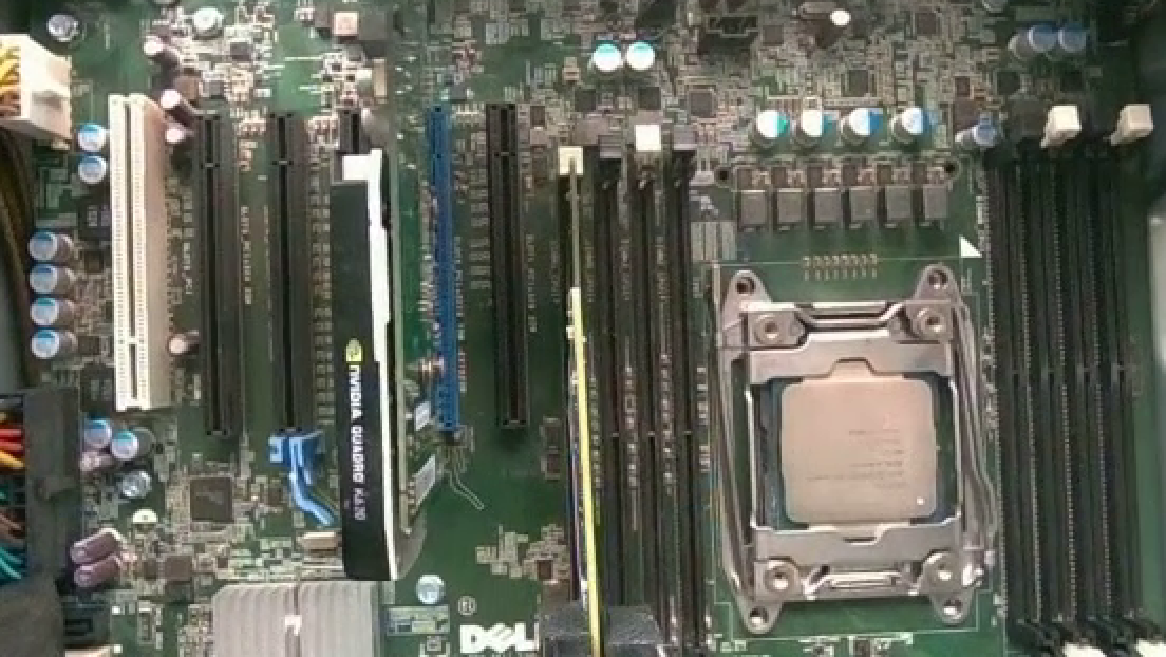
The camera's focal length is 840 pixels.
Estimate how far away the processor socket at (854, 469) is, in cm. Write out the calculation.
Actual size ≈ 8.3 cm
Edges: (847, 302), (860, 595)
Size in the image = √((860 - 847)² + (595 - 302)²) = 293 px
Depth = focal length · actual size / size in the image = 840 · 8.3 / 293 = 23.8 cm
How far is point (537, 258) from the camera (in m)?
0.239
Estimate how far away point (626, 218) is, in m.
0.236
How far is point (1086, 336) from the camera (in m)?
0.240
